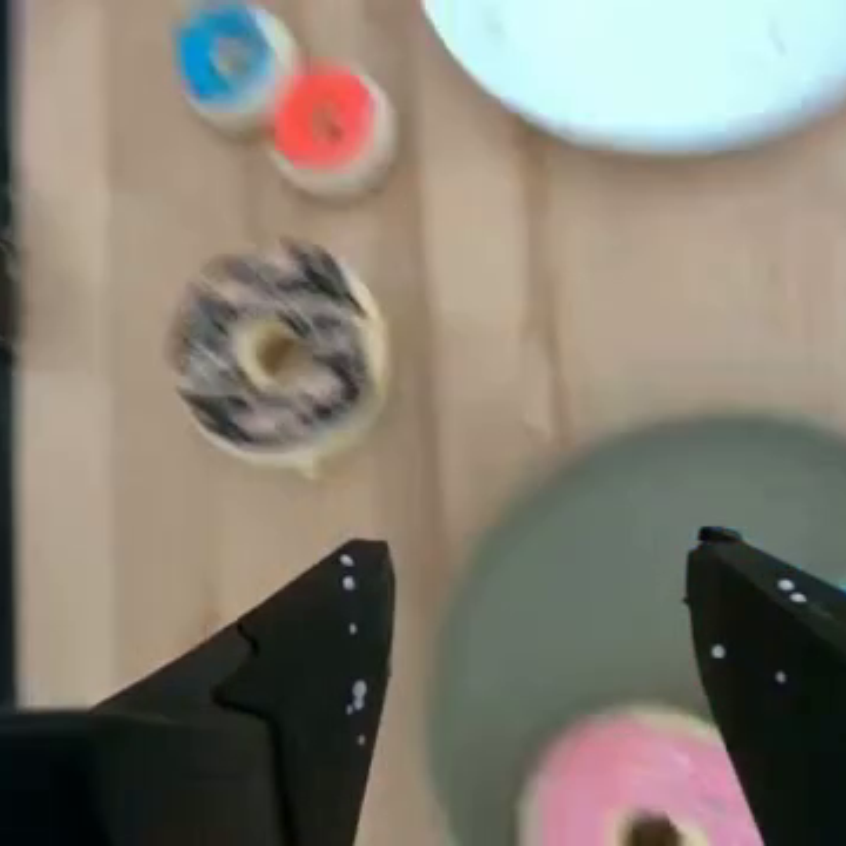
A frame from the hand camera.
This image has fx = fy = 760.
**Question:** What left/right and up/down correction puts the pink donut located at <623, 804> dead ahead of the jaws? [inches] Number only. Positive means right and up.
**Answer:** (1.5, -5.4)

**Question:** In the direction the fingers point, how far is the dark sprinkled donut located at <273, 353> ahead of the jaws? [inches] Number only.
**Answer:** 6.6

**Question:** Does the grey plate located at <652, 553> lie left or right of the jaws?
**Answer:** right

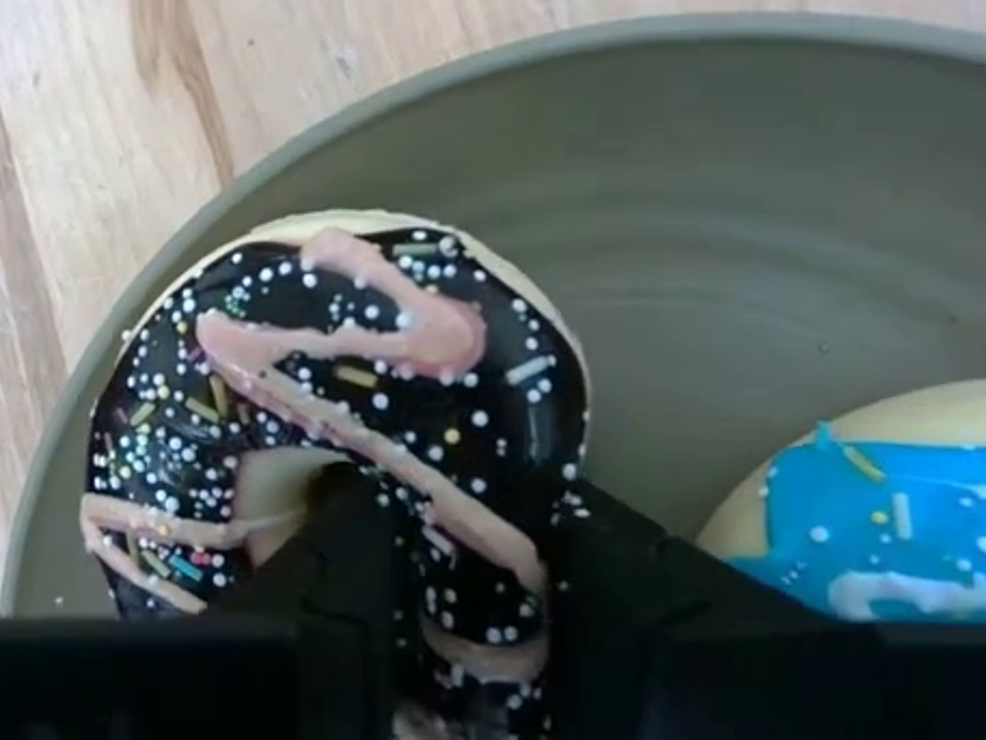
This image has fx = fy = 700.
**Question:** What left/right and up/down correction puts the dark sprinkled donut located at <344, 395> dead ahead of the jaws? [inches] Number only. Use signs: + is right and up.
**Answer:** (-0.6, 0.9)

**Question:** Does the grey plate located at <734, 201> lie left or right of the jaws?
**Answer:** right

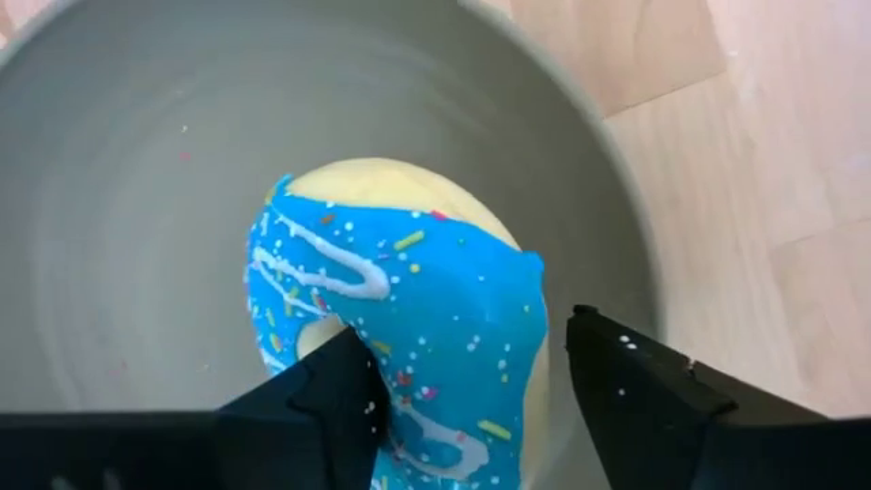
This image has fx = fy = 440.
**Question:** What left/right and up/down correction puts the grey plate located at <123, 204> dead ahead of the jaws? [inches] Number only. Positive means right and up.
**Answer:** (-4.2, 0.8)

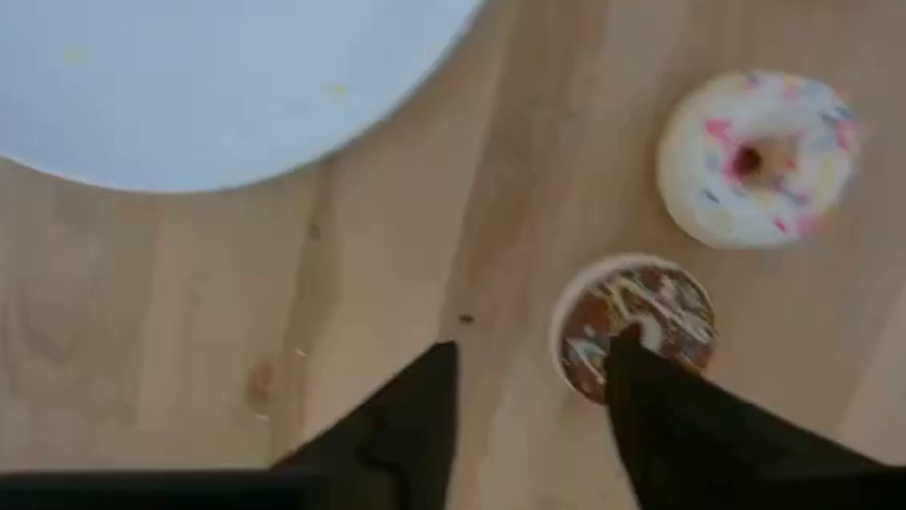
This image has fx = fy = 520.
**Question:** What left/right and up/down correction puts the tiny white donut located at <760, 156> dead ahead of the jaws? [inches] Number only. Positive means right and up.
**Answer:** (2.6, 1.3)

